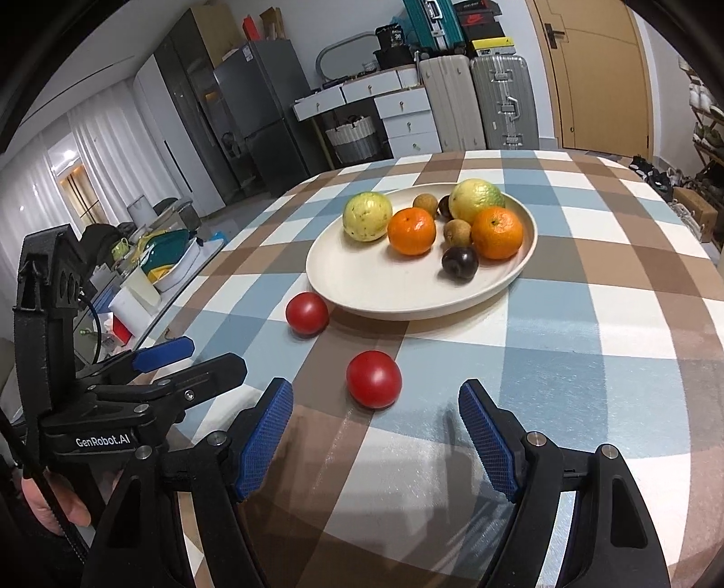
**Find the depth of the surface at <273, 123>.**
Around 66.4 inches

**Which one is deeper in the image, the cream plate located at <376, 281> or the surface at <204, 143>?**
The surface at <204, 143>

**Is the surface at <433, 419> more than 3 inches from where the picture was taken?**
Yes

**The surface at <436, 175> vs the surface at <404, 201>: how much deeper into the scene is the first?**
Around 3.3 inches

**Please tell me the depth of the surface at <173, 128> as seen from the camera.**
Around 75.8 inches

